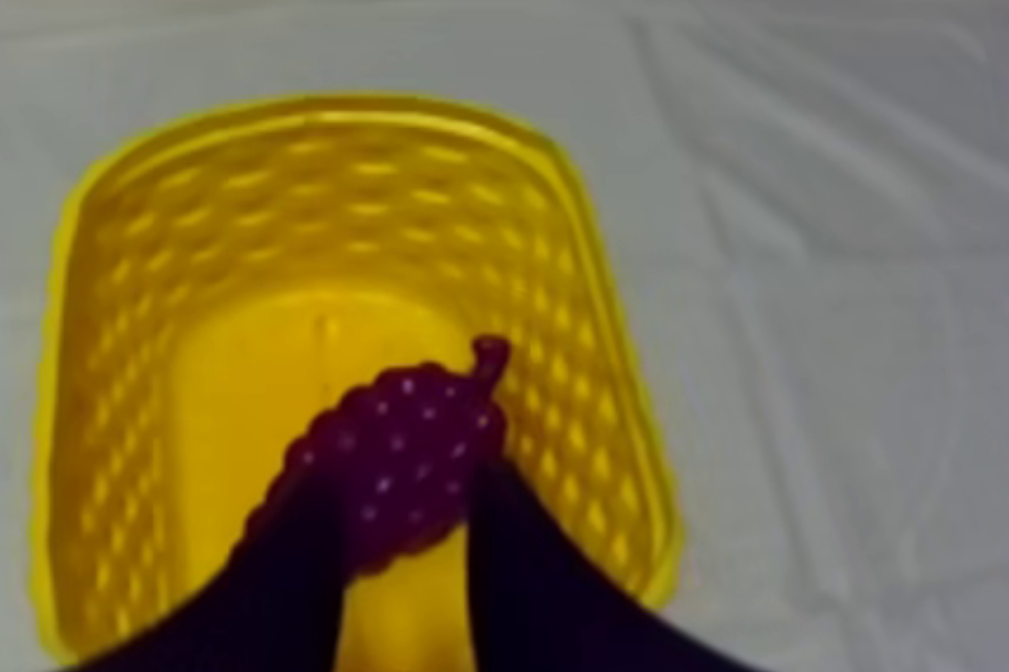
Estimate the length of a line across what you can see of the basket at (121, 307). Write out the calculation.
True span ~ 18.3 cm
Edges: (36, 392), (630, 337)
Apparent span = sqrt((630 - 36)**2 + (392 - 337)**2) = 597 px
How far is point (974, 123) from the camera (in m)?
0.505
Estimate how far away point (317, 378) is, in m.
0.376
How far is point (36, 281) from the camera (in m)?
0.395
